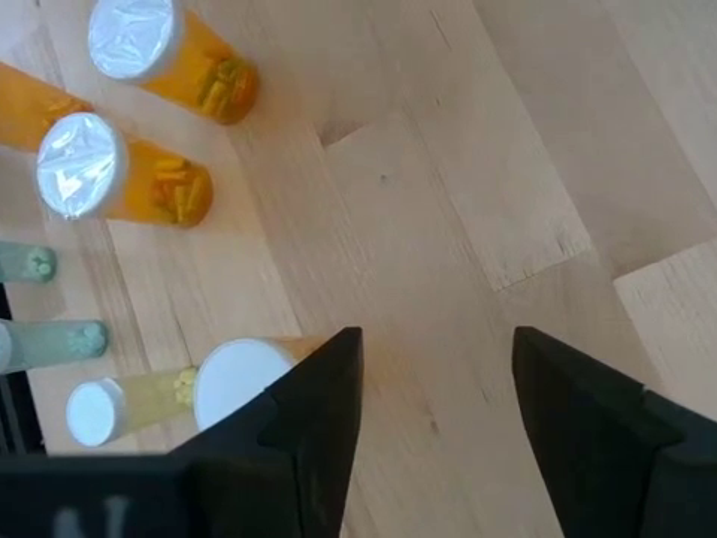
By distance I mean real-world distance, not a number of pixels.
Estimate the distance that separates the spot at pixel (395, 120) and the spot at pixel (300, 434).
~19.5 cm

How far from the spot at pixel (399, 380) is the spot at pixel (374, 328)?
~2.7 cm

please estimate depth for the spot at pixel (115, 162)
~20.5 cm

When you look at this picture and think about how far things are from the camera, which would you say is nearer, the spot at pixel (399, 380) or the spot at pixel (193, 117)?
the spot at pixel (399, 380)

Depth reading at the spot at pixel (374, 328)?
~23.0 cm

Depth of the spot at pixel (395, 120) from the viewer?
~23.2 cm

